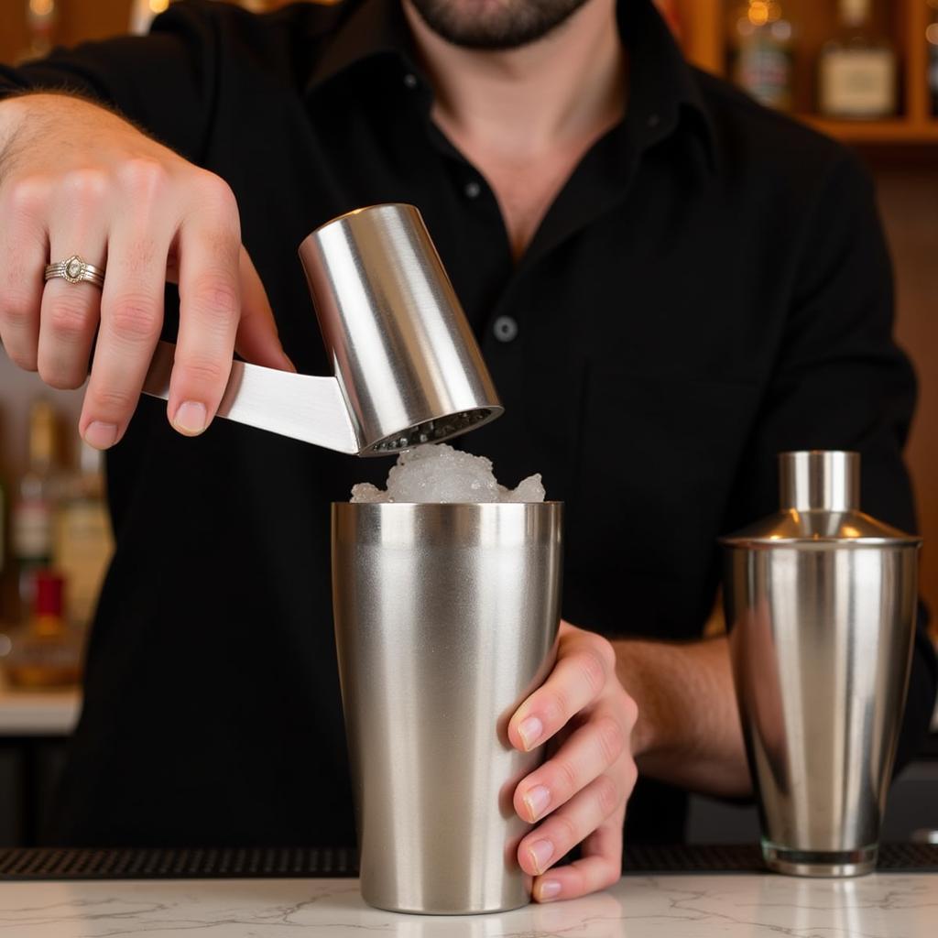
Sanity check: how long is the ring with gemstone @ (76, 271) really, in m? My estimate is 0.024 m.
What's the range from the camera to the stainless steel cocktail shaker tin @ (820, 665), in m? It's about 0.910 m away.
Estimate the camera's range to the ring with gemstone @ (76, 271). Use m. I'd estimate 0.843 m.
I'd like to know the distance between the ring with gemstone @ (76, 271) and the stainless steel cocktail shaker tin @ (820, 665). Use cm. Around 36.5 cm.
